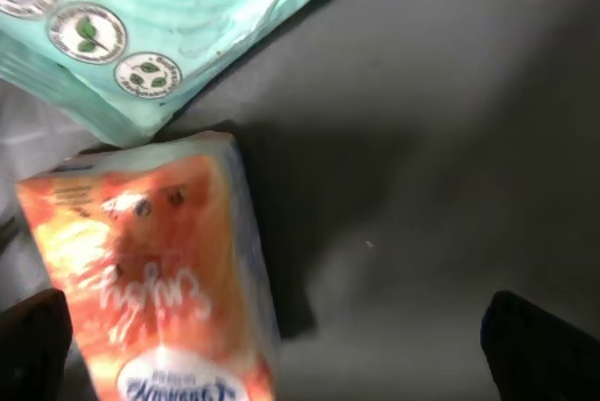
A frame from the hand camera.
Q1. Suppose another picture is butted against this photo's left edge. Is the green wipes packet at column 105, row 12 nearer that shared border than the opposite edge?
A1. Yes.

Q2. Is the orange packet at column 139, row 213 closer to the image's left edge than to its right edge?
A2. Yes.

